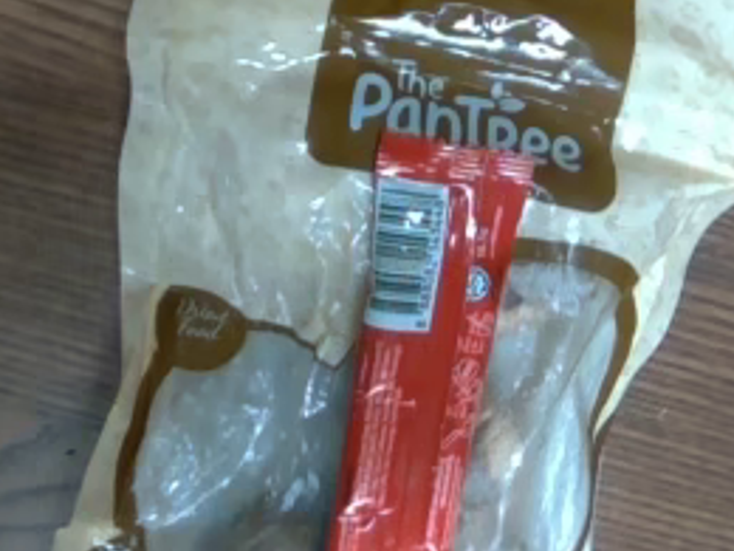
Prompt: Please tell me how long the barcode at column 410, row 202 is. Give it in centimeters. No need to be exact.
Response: 3 centimeters.

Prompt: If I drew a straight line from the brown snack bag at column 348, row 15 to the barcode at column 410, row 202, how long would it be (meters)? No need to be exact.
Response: 0.04 meters.

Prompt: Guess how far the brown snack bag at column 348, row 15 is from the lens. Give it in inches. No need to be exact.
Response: 8 inches.

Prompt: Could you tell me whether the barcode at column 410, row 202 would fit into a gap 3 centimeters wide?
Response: Yes.

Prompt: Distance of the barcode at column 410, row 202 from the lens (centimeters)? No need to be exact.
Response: 20 centimeters.

